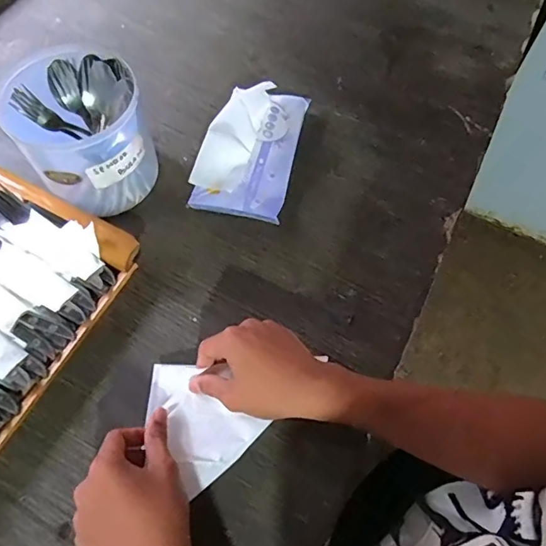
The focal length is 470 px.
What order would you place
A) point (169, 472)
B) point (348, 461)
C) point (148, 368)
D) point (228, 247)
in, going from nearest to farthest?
point (169, 472), point (348, 461), point (148, 368), point (228, 247)

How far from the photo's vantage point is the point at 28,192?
0.545 meters

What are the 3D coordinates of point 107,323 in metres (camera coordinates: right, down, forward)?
(-0.177, 0.053, 0.512)

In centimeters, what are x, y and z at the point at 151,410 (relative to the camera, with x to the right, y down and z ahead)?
(-11.8, 13.2, 46.8)

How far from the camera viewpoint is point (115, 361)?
1.635 feet

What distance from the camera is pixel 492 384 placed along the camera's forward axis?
152.3 cm

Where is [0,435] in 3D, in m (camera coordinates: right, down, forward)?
(-0.250, 0.149, 0.446)

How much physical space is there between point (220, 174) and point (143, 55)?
276 millimetres

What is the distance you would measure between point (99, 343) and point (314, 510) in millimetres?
268

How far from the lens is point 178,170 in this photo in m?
0.599

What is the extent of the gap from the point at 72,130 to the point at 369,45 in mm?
452

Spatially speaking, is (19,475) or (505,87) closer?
(19,475)

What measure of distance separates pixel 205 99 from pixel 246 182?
0.178 metres

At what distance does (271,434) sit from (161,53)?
22.02 inches

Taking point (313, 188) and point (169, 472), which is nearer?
point (169, 472)

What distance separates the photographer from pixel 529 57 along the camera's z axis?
1144 mm

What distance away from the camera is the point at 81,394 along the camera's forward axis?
48.4 cm

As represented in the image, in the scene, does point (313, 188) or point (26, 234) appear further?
point (313, 188)

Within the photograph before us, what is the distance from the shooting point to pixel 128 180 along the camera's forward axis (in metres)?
0.567

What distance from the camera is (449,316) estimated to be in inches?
62.88

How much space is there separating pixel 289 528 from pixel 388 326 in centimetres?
21.6

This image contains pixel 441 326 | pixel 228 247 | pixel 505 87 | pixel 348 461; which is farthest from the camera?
pixel 441 326

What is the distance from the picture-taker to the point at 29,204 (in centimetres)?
52.6
